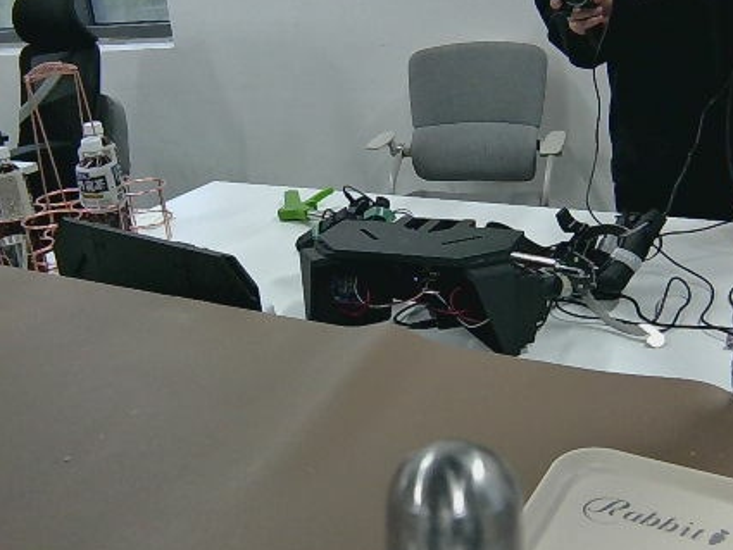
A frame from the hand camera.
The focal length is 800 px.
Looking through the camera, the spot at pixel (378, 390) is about 68.6 centimetres away.
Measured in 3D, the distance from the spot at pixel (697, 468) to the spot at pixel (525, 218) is 82.2 centimetres.
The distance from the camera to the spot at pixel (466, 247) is 91.1 centimetres.
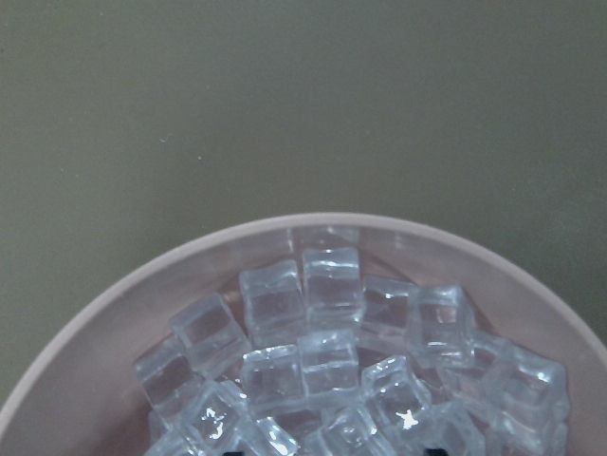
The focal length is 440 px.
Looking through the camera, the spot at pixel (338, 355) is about 16.4 centimetres away.
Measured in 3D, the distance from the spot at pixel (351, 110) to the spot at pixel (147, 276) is 14.1 centimetres.
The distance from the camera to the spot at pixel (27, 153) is 21.3 centimetres.
